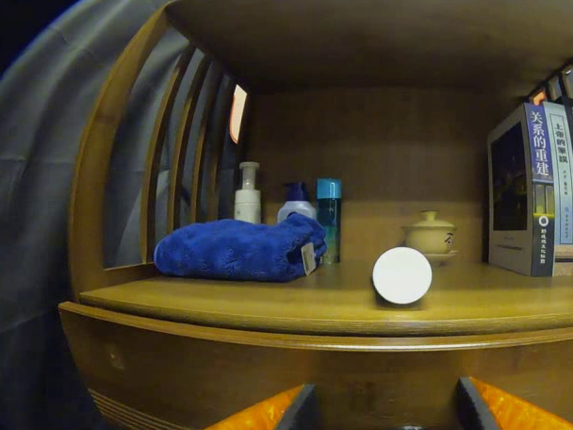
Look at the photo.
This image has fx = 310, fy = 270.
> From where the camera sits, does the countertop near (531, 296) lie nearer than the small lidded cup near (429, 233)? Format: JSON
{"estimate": true}
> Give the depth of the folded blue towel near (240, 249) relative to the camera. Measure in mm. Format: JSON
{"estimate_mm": 318}
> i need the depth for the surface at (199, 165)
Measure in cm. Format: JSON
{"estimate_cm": 46.1}
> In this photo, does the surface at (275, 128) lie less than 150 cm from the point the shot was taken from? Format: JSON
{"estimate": true}
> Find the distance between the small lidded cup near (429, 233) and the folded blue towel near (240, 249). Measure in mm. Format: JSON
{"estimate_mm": 274}
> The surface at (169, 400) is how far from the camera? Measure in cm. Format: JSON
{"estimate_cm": 16.9}
